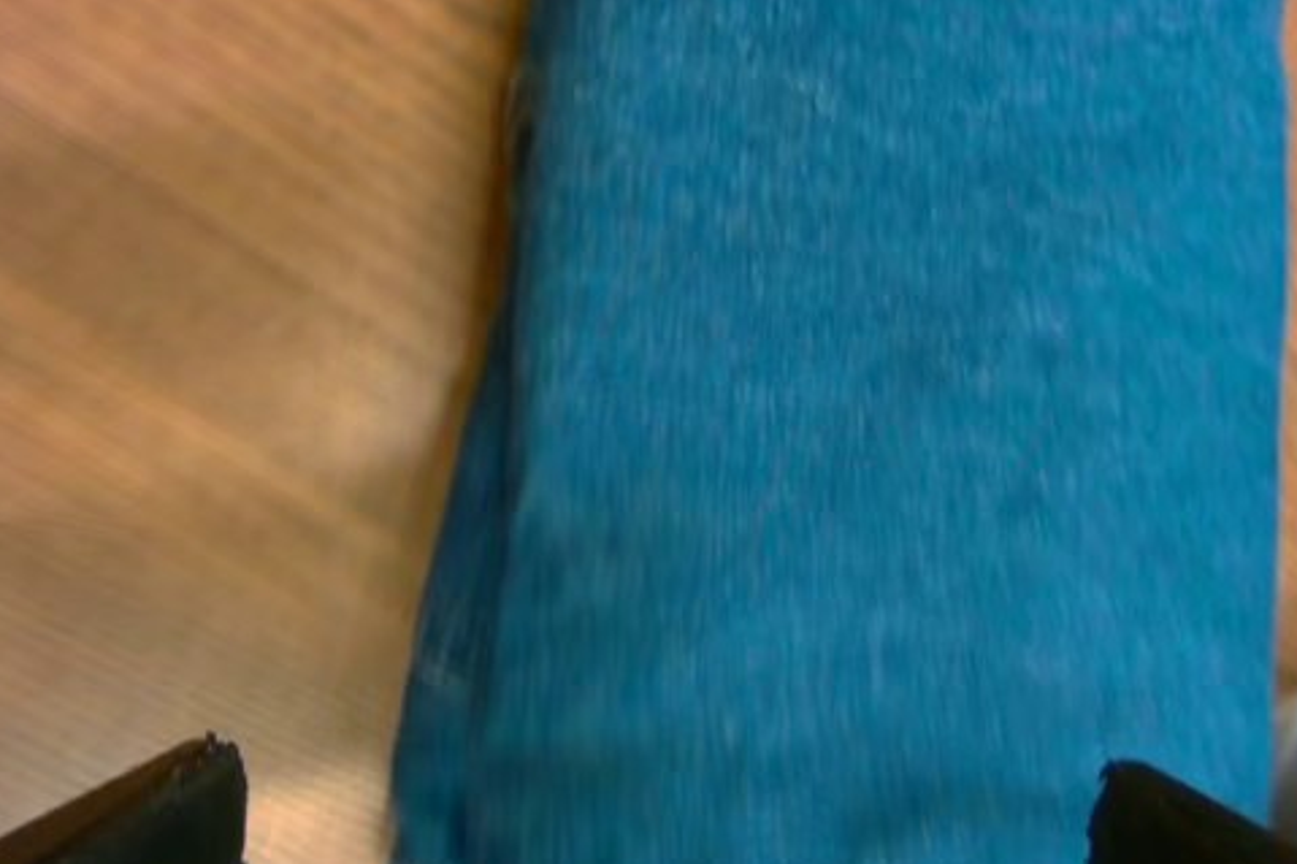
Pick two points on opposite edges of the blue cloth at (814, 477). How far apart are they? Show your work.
Physical span ≈ 20.4 cm
Endpoints: (458, 475), (1276, 480)
Apparent span = √((1276 − 458)² + (480 − 475)²) = 818 px
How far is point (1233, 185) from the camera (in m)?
0.21
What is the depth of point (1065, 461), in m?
0.20
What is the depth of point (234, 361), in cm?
20.0
